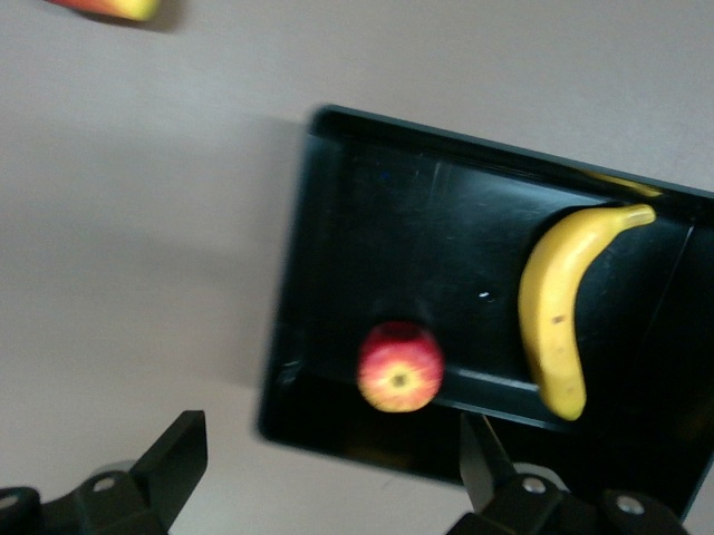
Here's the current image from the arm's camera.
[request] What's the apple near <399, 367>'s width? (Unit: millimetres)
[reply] approx. 68 millimetres
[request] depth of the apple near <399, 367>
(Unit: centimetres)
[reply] approx. 33.6 centimetres
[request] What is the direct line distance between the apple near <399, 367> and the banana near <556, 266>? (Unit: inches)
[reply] approx. 5.6 inches
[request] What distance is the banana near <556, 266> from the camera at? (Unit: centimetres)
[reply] approx. 33.1 centimetres
